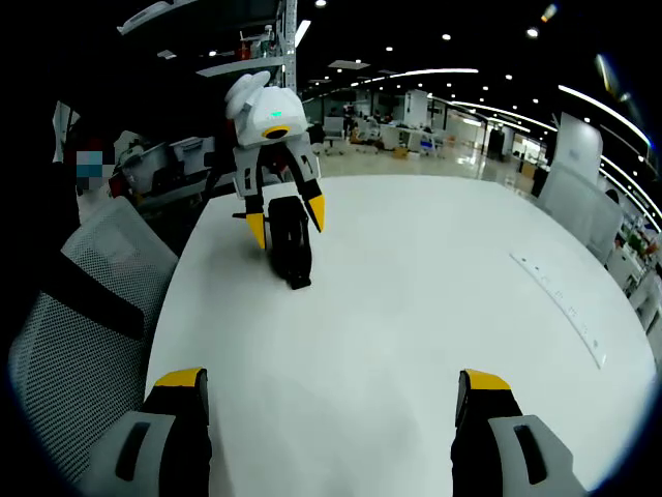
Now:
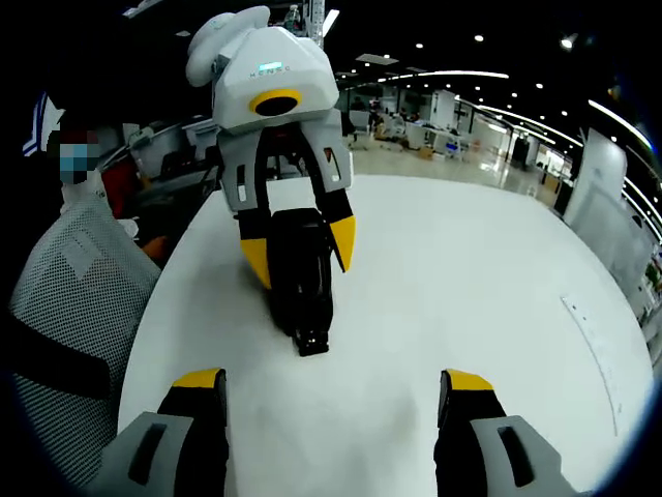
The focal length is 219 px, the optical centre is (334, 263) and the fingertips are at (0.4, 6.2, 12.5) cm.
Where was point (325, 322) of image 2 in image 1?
[307, 265]
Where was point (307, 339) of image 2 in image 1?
[296, 276]
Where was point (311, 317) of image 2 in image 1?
[298, 262]
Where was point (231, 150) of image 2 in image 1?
[242, 159]
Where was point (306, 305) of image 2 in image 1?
[294, 255]
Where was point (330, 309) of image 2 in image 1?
[310, 256]
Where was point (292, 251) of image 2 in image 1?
[285, 218]
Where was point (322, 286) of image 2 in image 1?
[303, 239]
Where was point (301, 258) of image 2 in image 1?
[289, 218]
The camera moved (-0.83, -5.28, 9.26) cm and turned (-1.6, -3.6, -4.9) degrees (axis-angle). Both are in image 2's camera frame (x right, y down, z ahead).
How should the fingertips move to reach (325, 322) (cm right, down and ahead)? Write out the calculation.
Match in image 1: (307, 265)
Lens distortion: small
Without the rotation = (307, 265) rotated by (1.6, 3.6, 4.9) degrees = (321, 257)
Parallax in y = 257 - 322 = -65 px
Pixels from centre = 257 - 263 = -6 px
Depth = (focal length * move down - pixels from centre * move ahead) / parallax = (219 * (-5.28) - (-6) * 9.26) / (-65) = (-1156.32 - (-55.56)) / (-65) = -1100.76 / (-65) = 16.9 cm
Right of the camera = (x - centre x) * depth / focal length = (325 - 334) * 16.9 / 219 = -0.7 cm
Down from the camera = (y - centre y) * depth / focal length = (322 - 263) * 16.9 / 219 = 4.6 cm
From the fingertips = (right, down, depth) - fingertips = (-0.7, 4.6, 16.9) - (0.4, 6.2, 12.5) = (-1.1, -1.6, 4.4) cm
Between the fingers? no
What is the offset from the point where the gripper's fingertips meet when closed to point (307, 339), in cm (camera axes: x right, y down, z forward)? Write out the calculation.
Match in image 1: (296, 276)
Lens distortion: small
Without the rotation = (296, 276) rotated by (1.6, 3.6, 4.9) degrees = (309, 267)
Parallax in y = 267 - 339 = -72 px
Pixels from centre = 267 - 263 = 4 px
Depth = (focal length * move down - pixels from centre * move ahead) / parallax = (219 * (-5.28) - 4 * 9.26) / (-72) = (-1156.32 - 37.04) / (-72) = -1193.36 / (-72) = 16.6 cm
Right of the camera: about -2.1 cm
Down from the camera: about 6.1 cm
From the fingertips = (right, down, depth) - fingertips = (-2.1, 6.1, 16.6) - (0.4, 6.2, 12.5) = (-2.5, -0.1, 4.1) cm
Between the fingers? no
